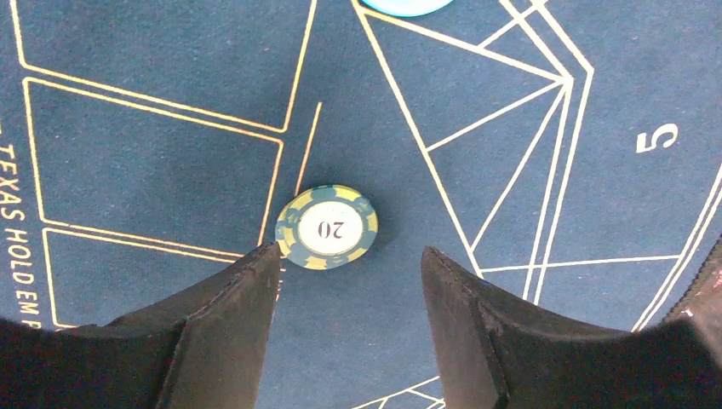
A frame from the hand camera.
tool tip to the white disc seen at column 332, row 223 along axis:
1.4 cm
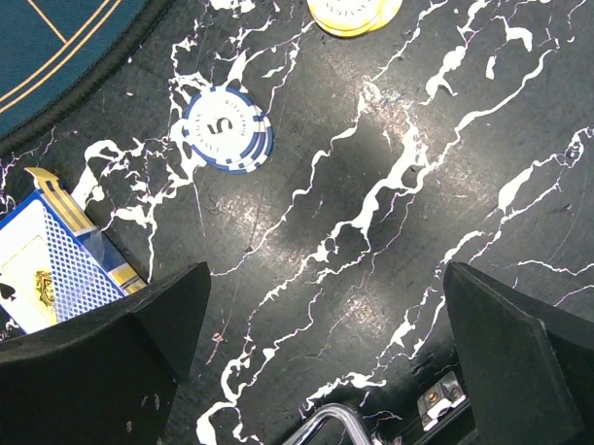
tool tip to the yellow-edged chip seen at column 346, row 0 along axis:
13.1 cm
